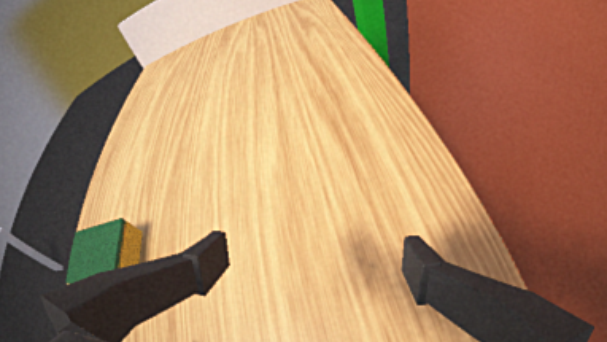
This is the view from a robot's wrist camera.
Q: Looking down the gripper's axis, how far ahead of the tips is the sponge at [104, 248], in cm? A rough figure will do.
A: 9
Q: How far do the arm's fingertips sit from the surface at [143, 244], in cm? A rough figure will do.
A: 25
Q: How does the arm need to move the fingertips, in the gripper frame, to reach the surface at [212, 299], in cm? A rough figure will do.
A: 10 to the left / 9 down / 8 forward
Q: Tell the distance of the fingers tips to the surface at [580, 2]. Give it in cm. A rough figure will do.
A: 39
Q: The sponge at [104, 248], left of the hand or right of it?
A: left
